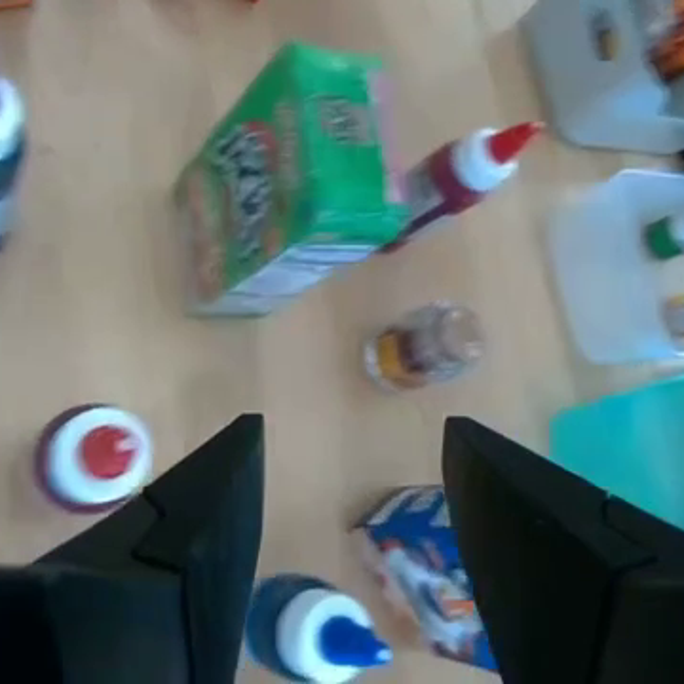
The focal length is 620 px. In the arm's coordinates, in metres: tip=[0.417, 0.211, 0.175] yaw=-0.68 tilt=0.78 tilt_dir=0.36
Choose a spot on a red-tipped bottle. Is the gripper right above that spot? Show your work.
Red-tipped bottle: at (453, 175)
Where the gripper would land: (135, 491)
Error right in the picture ≈ 0.126 m
Error up in the picture ≈ 0.151 m
Picture right, in the arm's axes = (cos(yaw), sin(yaw)) = (cos(-0.68), sin(-0.68)) = (0.778, -0.629)
Picture up, in the arm's axes = (-sin(yaw), cos(yaw)) = (0.629, 0.778)
Move = error right · picture right + error up · picture up = 0.126 · (0.778, -0.629) + 0.151 · (0.629, 0.778) = (0.193, 0.038) m
Target = tip + move = (0.417, 0.211) + (0.193, 0.038) = (0.610, 0.249) m
Distance to move = √(0.193² + 0.038²) = 0.197 m
Lined up (within 0.02 m)? 0.197 ≥ 0.02, so no
